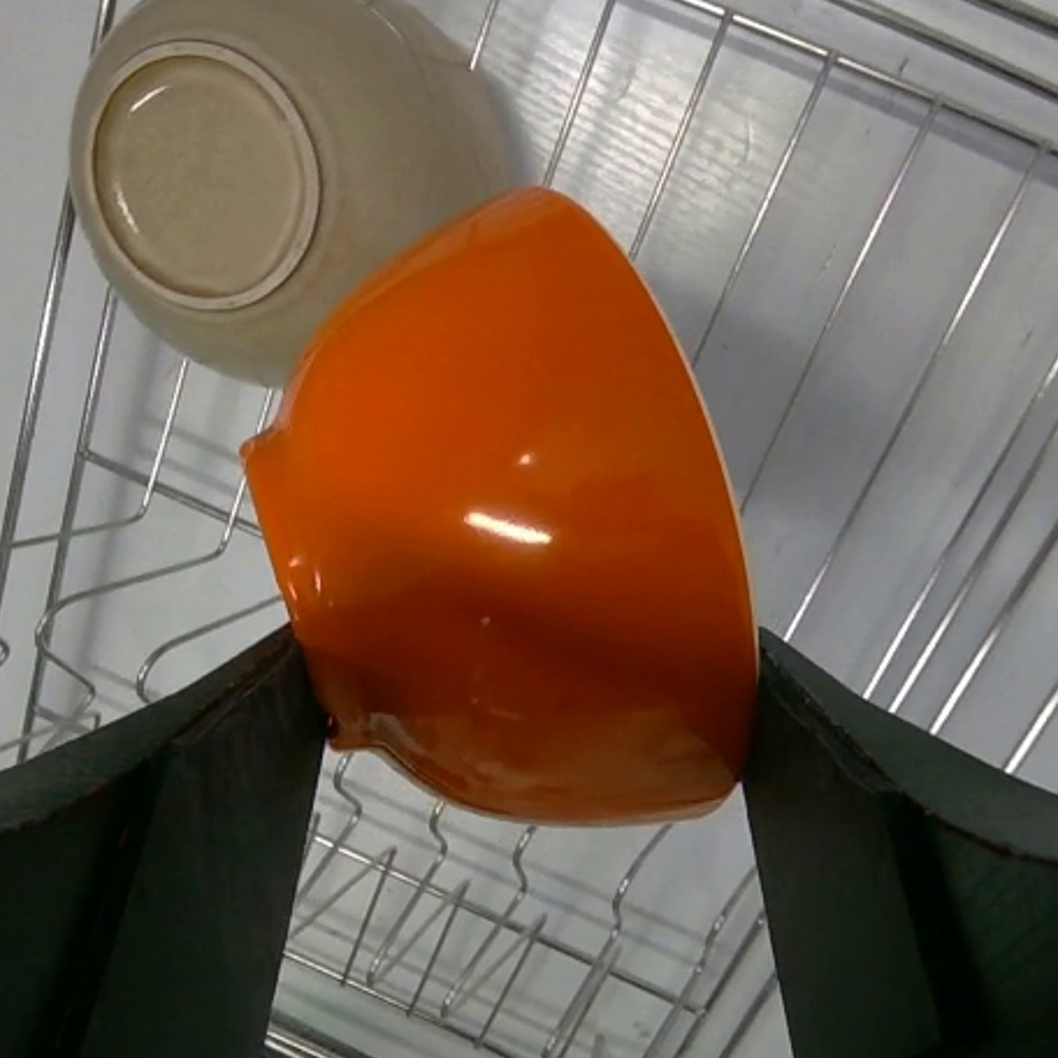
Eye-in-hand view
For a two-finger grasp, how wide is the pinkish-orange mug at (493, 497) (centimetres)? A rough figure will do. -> roughly 6 centimetres
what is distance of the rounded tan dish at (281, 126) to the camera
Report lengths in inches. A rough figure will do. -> Its depth is about 8 inches.
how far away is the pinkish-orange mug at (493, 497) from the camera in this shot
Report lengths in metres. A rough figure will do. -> The depth is 0.11 metres.
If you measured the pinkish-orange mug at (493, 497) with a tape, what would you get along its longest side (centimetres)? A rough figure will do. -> close to 9 centimetres
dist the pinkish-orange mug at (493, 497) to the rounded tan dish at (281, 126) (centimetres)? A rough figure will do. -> It comes to 13 centimetres.
